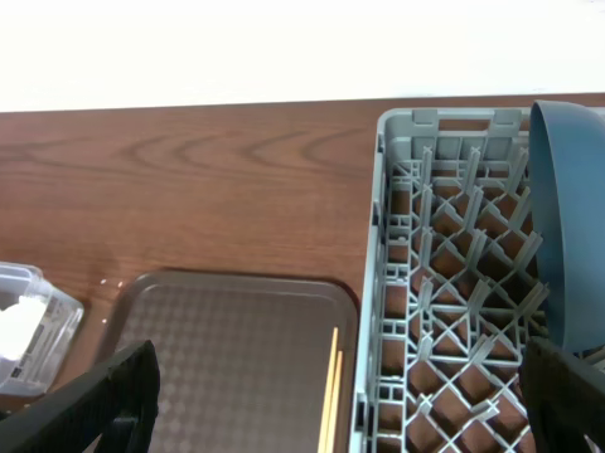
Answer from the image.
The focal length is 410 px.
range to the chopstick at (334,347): 44.9 centimeters
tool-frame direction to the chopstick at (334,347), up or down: down
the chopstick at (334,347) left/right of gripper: left
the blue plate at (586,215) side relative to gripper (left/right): right
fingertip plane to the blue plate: 14.8 centimeters
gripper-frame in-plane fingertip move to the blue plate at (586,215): 14.2 centimeters to the right and 2.3 centimeters down
